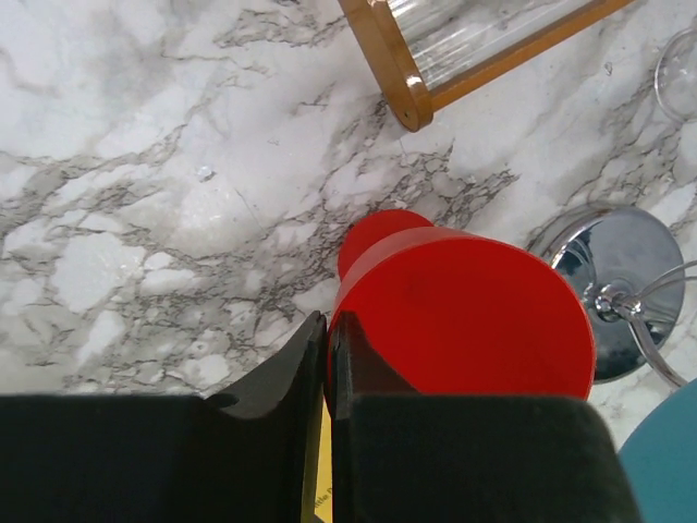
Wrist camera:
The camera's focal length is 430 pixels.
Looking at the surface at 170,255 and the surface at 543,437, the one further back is the surface at 170,255.
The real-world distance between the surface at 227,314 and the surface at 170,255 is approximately 5.3 centimeters.
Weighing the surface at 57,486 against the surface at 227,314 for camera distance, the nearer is the surface at 57,486.
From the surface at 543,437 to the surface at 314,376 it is 6.9 centimeters.
